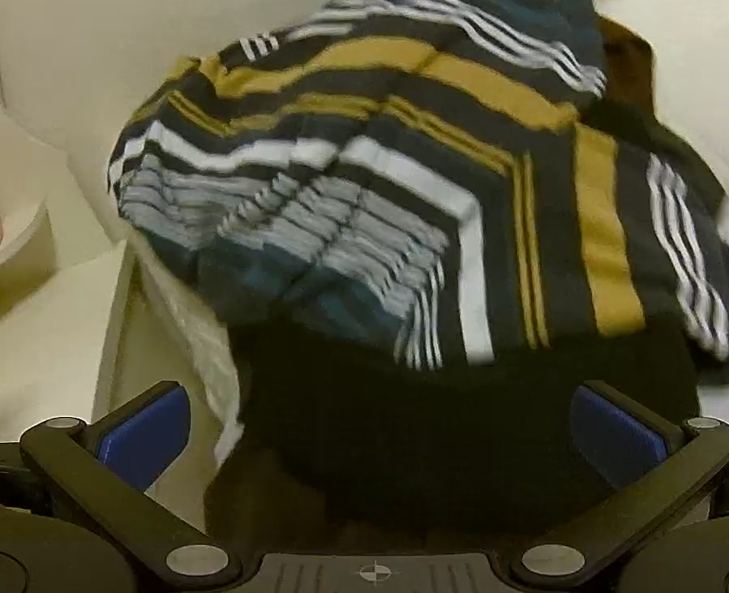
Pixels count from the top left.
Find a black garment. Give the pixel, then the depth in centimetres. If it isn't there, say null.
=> (458, 426), 35.9 cm
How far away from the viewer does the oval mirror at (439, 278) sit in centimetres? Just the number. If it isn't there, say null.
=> null
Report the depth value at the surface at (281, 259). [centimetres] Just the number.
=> 41.3
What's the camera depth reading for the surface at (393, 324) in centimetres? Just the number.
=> 39.7
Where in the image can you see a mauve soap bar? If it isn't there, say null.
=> null
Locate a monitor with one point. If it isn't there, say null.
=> null
